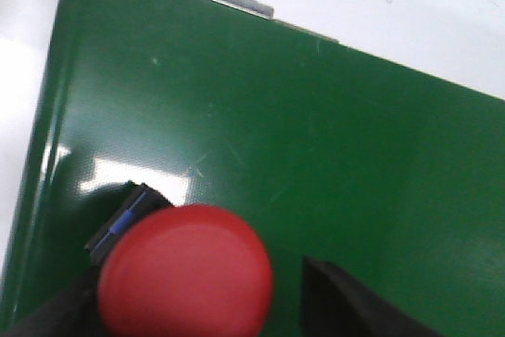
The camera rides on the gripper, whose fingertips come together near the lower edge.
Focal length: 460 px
Q1. Quick one: lateral offset from the jaws to the red button? Give it in cm.
A1. Looks like 0.4 cm to the left.

Q2. How much up or down, in end-effector terms, separates the jaws' aim from the red button? Give it in cm.
A2. Should be 2.1 cm up.

